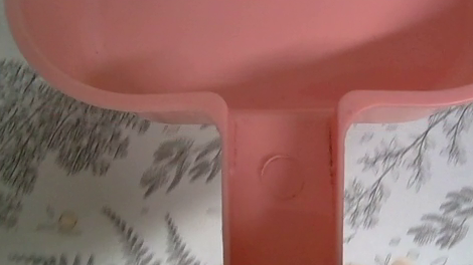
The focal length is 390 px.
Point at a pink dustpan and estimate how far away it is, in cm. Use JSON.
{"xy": [280, 24], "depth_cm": 11.9}
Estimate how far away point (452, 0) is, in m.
0.117
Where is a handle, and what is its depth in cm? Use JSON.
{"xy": [283, 163], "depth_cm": 8.4}
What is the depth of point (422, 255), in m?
0.202
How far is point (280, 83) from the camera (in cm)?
11.8
